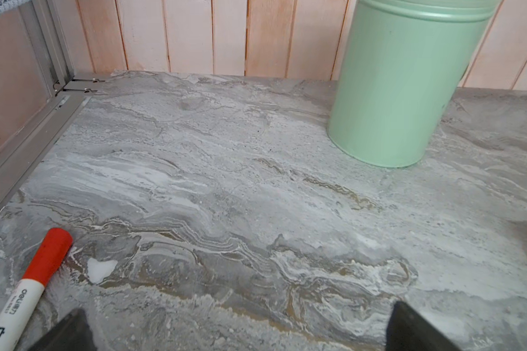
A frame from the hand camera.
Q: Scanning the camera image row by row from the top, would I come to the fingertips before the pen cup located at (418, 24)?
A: no
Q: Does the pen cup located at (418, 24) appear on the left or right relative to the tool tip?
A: right
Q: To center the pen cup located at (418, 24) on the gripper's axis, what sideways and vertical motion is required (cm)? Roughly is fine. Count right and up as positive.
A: [13, 6]
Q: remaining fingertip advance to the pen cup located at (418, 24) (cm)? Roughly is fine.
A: 18
